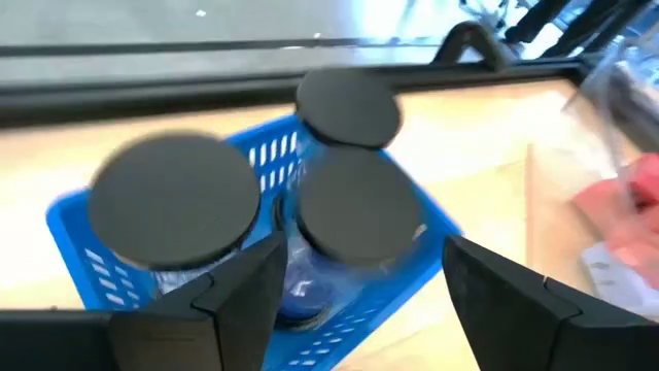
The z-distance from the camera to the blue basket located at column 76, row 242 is 12.5cm.
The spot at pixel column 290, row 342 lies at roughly 16.7cm from the camera.
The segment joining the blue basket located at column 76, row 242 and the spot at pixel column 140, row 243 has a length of 6.4cm.
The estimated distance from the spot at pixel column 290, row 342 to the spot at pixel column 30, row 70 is 162.8cm.
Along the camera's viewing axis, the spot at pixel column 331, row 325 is 16.6cm out.
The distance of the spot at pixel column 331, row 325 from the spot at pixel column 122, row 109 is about 18.9cm.
